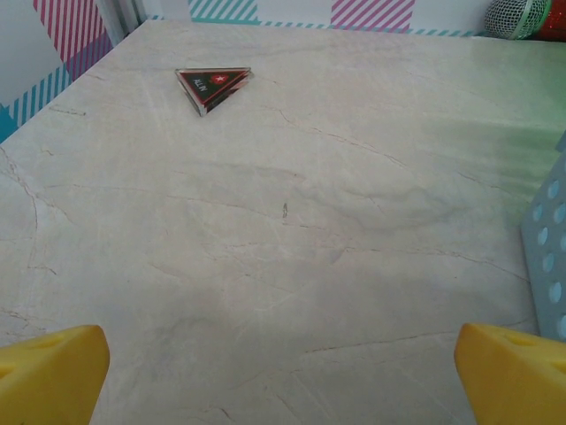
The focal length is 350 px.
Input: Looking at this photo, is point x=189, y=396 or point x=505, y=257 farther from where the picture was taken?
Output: point x=505, y=257
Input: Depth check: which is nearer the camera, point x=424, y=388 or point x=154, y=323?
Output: point x=424, y=388
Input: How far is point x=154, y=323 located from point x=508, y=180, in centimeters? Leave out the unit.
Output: 21.7
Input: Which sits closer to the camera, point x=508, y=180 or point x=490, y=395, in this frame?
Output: point x=490, y=395
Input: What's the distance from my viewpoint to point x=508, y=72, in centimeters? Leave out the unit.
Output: 29.6
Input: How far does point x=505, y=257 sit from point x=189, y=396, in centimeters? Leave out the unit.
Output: 16.5
